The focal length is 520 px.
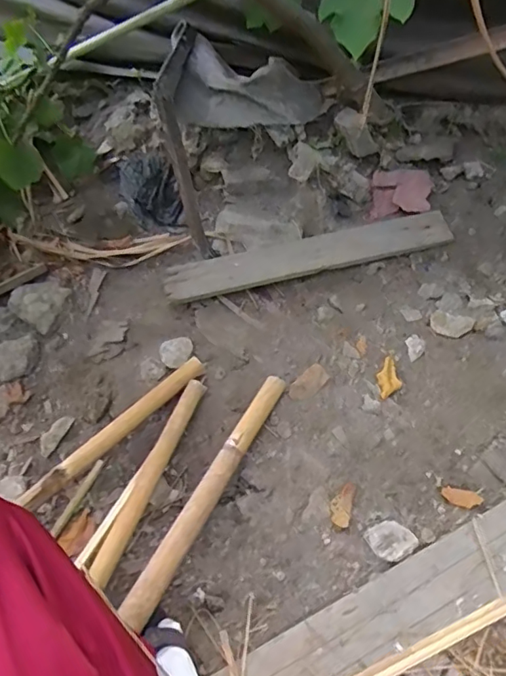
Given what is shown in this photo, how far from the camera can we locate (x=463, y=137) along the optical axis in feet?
3.874

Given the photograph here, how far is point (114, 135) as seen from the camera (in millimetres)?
1312

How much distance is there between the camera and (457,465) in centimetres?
84.2

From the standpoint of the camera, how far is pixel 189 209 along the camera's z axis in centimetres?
107.2

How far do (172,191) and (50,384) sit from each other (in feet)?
1.724

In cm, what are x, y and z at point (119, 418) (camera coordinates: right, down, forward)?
(-23.2, 14.0, 91.3)

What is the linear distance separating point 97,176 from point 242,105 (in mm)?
402

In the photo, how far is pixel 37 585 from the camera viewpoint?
18.25 inches

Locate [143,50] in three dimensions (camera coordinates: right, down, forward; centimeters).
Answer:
(-27.8, -73.3, 133.6)

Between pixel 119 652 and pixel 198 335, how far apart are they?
23.42 inches

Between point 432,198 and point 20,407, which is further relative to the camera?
point 432,198

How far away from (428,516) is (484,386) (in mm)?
257

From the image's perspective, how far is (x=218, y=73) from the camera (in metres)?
1.199

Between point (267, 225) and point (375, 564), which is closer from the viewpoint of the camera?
point (375, 564)

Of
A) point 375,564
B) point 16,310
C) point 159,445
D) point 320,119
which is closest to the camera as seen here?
point 375,564

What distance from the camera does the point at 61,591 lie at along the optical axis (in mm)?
483

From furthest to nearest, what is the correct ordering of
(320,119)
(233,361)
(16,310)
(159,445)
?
(320,119) → (16,310) → (233,361) → (159,445)

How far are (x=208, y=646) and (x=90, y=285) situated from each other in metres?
0.744

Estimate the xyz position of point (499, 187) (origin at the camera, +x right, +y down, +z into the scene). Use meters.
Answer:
(0.528, -0.322, 1.121)

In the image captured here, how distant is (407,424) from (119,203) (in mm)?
819

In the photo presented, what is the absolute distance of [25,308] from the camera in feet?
3.569

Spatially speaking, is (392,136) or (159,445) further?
(392,136)

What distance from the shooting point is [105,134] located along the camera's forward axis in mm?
1332
